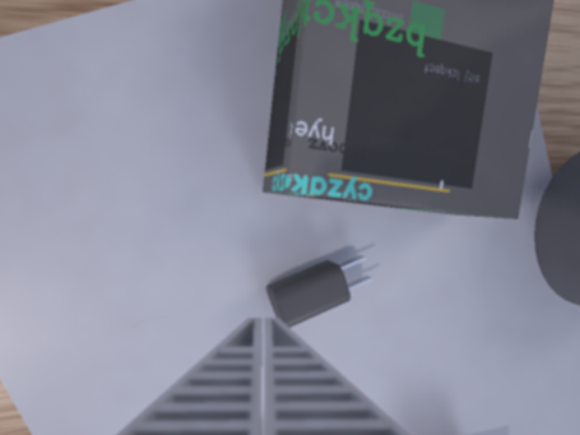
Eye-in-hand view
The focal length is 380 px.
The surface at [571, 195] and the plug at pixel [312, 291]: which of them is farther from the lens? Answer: the surface at [571, 195]
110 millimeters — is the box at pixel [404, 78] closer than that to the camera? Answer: nope
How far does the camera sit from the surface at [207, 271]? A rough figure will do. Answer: 204 millimeters
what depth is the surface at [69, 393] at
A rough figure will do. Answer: 186 millimeters
